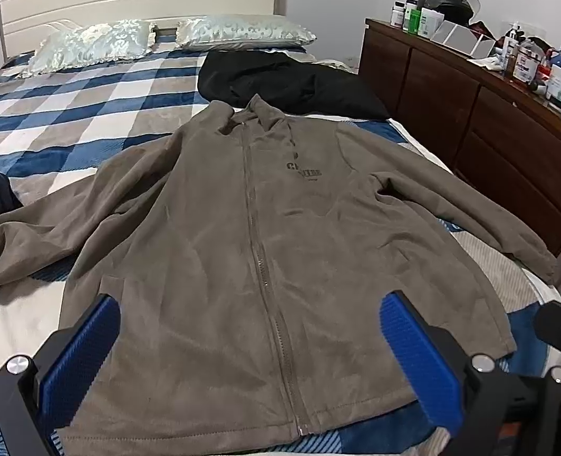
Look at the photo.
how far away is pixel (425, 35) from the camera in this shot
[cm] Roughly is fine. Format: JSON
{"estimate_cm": 110}
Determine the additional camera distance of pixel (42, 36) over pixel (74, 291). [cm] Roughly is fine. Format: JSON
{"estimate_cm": 99}
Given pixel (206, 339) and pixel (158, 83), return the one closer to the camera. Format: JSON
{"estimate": "pixel (206, 339)"}
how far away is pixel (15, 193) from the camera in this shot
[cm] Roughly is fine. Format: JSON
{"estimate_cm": 53}
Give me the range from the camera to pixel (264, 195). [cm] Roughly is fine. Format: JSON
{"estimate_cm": 56}
